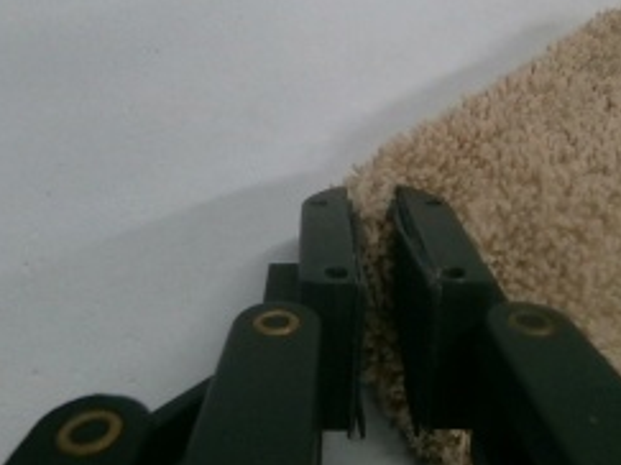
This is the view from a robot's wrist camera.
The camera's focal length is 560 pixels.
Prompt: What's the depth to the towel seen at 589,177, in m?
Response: 0.122 meters.

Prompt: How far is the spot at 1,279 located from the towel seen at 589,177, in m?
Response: 0.120 meters.

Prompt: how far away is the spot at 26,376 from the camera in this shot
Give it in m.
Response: 0.092 meters.

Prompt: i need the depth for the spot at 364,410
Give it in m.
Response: 0.092 meters.

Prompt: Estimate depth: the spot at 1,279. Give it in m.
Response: 0.096 meters.

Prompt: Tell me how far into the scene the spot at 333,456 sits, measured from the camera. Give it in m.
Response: 0.097 meters.

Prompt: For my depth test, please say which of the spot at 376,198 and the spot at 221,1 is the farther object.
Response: The spot at 221,1.

